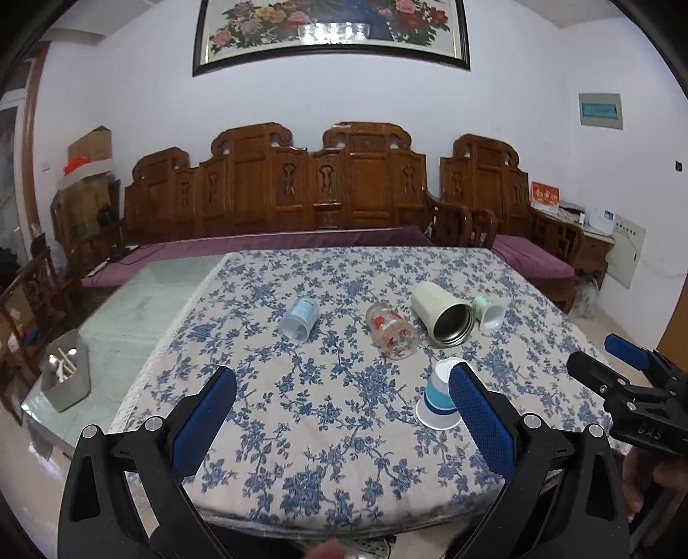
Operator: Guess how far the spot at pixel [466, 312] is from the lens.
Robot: 45.6 centimetres
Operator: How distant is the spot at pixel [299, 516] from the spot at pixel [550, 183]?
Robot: 227.6 centimetres
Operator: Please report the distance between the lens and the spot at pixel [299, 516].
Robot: 20.9 centimetres
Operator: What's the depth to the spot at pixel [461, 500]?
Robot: 21.5 centimetres
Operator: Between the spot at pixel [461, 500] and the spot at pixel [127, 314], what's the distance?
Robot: 83.2 centimetres
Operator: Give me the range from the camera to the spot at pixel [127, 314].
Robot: 55.1 centimetres
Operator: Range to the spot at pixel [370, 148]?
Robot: 137.9 centimetres
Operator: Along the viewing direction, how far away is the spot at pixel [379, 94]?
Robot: 124.6 centimetres
